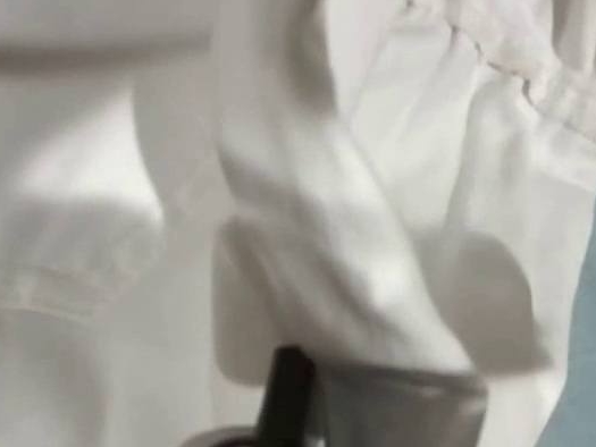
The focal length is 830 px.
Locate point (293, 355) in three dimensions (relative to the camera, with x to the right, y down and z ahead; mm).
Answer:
(-1, 24, 148)

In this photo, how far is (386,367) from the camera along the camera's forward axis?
0.457ft

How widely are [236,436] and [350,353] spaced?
0.029m

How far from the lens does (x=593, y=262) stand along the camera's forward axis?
371 millimetres

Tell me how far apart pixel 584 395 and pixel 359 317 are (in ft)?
1.063

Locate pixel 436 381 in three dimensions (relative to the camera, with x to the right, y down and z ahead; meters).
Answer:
(0.023, 0.027, 0.138)

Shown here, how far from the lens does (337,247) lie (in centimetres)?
13.7

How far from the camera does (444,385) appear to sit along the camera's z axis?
13.8 centimetres

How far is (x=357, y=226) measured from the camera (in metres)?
0.138

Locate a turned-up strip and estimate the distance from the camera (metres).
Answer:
(352, 255), 0.137 metres

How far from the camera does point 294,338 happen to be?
0.151m

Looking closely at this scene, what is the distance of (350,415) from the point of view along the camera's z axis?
0.479 feet

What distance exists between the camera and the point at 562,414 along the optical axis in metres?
0.422
